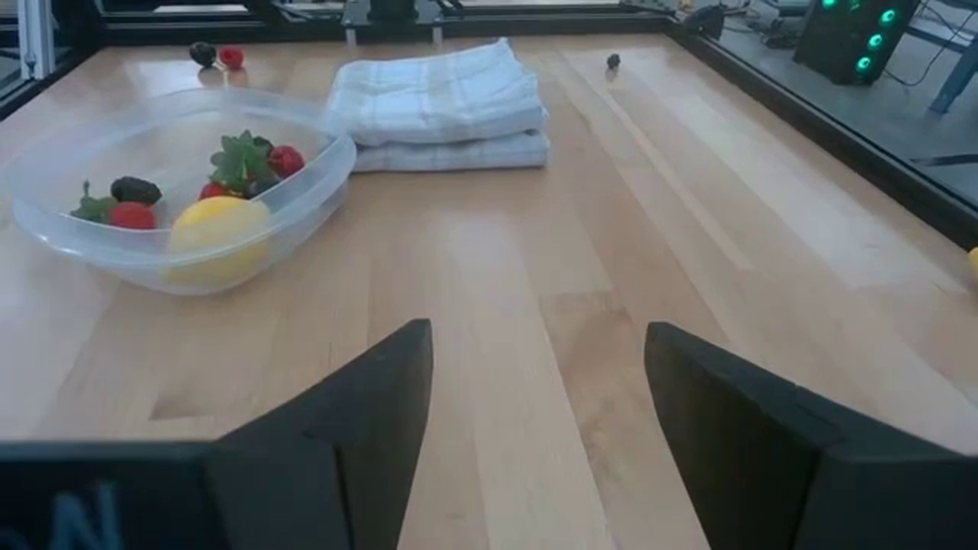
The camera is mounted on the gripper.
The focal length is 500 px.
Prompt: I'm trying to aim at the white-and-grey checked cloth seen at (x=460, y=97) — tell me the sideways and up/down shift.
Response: Correction is 32 mm to the left and 48 mm up.

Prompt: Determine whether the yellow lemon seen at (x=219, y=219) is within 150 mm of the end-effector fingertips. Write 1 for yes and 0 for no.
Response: 0

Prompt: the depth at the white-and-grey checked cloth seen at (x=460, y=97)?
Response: Roughly 379 mm.

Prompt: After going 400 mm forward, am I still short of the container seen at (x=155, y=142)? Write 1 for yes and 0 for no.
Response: 0

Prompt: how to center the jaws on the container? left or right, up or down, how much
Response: Go 248 mm to the left and 19 mm up.

